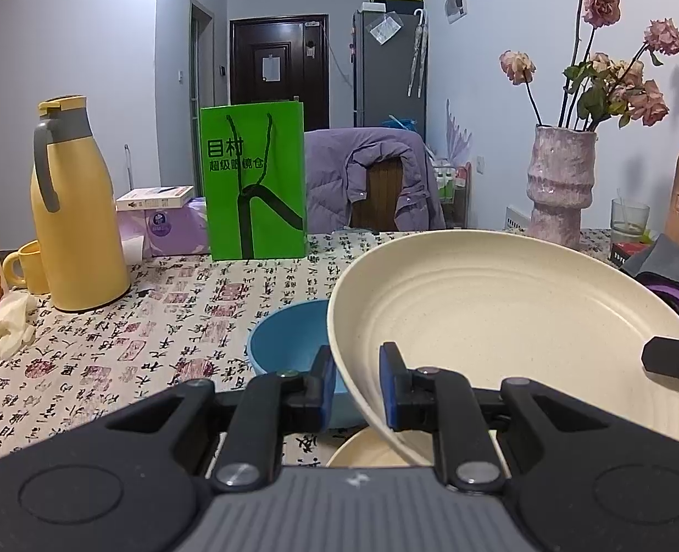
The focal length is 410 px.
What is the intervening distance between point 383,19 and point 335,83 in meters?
1.925

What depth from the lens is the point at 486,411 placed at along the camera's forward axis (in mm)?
93

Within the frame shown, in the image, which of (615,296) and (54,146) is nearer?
(615,296)

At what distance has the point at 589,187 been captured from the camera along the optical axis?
67.2 centimetres

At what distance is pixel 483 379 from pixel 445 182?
208.4 centimetres

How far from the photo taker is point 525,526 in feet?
0.152

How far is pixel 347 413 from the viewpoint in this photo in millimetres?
310

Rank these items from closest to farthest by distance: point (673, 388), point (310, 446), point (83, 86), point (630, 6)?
point (673, 388), point (310, 446), point (630, 6), point (83, 86)

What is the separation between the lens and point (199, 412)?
0.083 meters

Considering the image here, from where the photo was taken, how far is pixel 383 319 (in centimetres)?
20.2

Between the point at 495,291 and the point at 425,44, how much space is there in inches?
129.51

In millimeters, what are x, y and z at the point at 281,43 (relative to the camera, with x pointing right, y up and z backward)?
(-746, 2841, -4446)

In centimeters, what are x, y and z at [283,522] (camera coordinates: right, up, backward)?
(-0.8, -3.5, -5.1)

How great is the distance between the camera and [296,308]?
0.415m

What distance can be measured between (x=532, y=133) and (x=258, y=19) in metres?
4.229

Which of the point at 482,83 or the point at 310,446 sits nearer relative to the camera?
the point at 310,446

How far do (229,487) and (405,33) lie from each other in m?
3.465

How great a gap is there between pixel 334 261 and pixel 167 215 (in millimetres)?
330

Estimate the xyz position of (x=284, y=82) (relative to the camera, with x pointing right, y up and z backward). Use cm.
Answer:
(-70.4, 237.2, -464.6)

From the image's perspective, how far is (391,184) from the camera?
1378mm

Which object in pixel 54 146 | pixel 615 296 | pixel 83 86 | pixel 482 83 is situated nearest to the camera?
pixel 615 296

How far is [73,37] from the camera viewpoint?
226.2 centimetres

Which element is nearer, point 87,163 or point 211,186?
point 87,163
